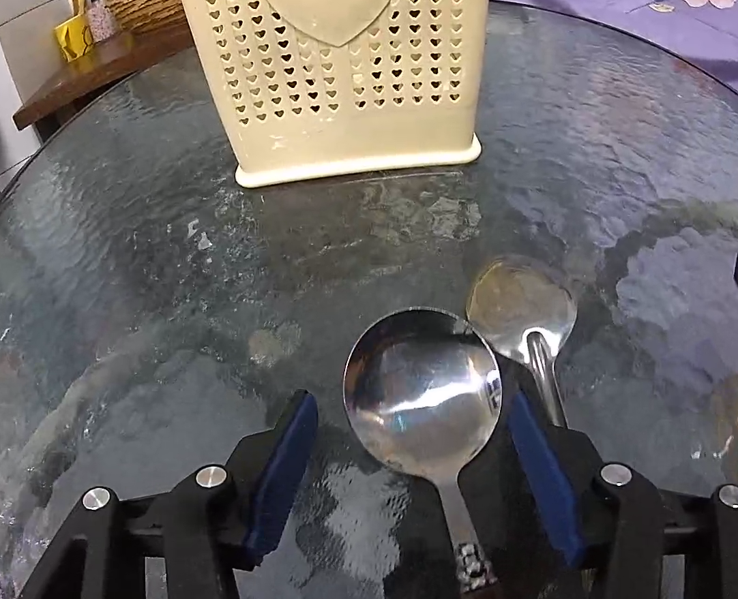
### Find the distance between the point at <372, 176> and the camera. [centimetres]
Depth: 21.1 centimetres.

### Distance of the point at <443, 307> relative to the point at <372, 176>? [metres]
0.091 metres

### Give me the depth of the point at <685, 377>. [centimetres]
Around 12.2 centimetres.

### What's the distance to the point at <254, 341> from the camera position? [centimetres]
Roughly 15.6 centimetres.

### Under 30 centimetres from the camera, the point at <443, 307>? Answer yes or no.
Yes

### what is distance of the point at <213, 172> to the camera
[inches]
I'd estimate 9.3 inches.

